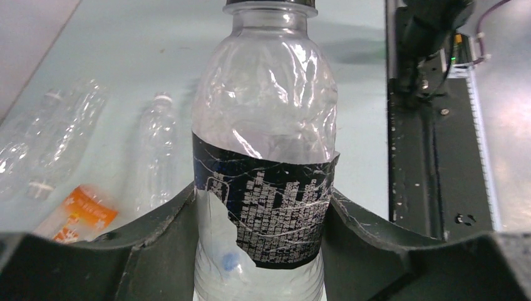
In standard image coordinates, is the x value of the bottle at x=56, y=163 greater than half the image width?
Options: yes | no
no
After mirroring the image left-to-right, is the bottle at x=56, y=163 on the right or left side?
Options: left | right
right
